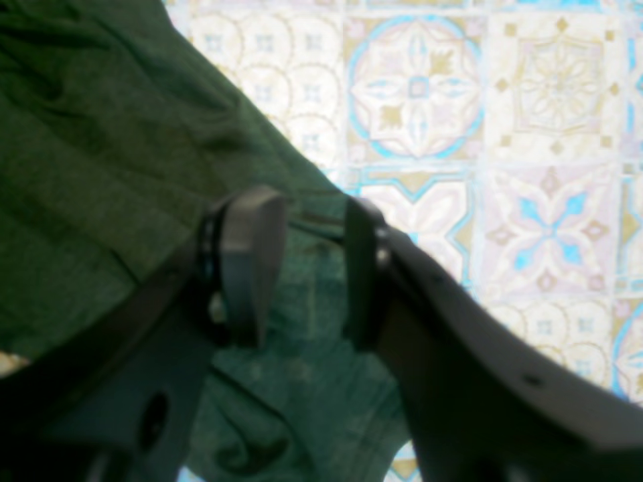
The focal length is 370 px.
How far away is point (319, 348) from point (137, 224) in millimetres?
120

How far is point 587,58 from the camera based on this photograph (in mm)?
237

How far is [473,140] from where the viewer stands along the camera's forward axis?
228mm

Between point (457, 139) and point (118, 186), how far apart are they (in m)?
0.199

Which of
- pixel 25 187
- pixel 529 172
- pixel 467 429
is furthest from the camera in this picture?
pixel 529 172

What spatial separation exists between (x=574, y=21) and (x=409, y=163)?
13.7 centimetres

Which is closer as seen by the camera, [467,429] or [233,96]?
[467,429]

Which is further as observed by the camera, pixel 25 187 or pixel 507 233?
pixel 507 233

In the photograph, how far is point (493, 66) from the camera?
0.746 feet

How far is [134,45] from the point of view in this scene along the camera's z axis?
0.192 m

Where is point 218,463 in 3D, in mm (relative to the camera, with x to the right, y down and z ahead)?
(-57, 121, 196)

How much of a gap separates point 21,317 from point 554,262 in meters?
0.307

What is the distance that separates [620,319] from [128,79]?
0.340 meters

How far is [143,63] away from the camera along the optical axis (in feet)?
0.639

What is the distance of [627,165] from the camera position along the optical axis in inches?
9.69

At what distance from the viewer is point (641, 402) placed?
260 millimetres

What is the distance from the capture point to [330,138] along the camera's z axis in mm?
214

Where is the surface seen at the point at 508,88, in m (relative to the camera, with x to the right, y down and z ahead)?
(0.113, -0.093, 0.230)

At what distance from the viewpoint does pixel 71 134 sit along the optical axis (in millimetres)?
195

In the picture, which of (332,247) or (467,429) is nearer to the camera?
(467,429)

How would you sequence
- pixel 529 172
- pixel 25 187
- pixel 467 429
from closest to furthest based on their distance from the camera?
pixel 467 429
pixel 25 187
pixel 529 172

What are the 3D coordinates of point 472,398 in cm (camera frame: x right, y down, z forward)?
(2.4, 2.5, 5.9)

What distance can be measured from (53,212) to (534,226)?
0.935 feet
